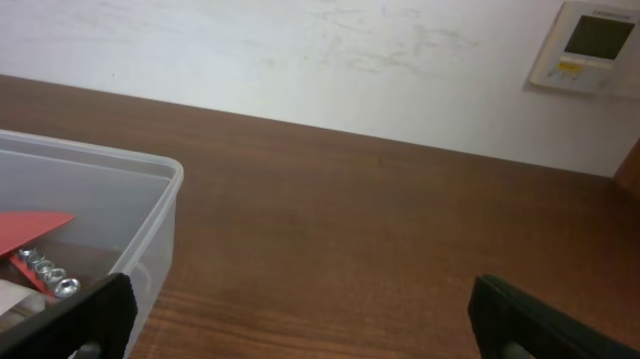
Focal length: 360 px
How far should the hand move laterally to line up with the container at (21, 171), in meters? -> For the fingers to line up with the container at (21, 171), the hand should shift 0.225 meters left.
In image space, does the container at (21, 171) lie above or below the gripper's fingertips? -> In the picture, the container at (21, 171) is above the gripper's fingertips.
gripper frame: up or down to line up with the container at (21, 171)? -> To aim directly at the container at (21, 171), the end effector must shift, in its own frame, down.
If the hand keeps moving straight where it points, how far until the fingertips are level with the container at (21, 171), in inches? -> To be level with the container at (21, 171), the gripper must still advance 7.0 inches.
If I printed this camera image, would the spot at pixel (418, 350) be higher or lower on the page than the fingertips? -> In the camera image, the spot at pixel (418, 350) appears lower than the fingertips.
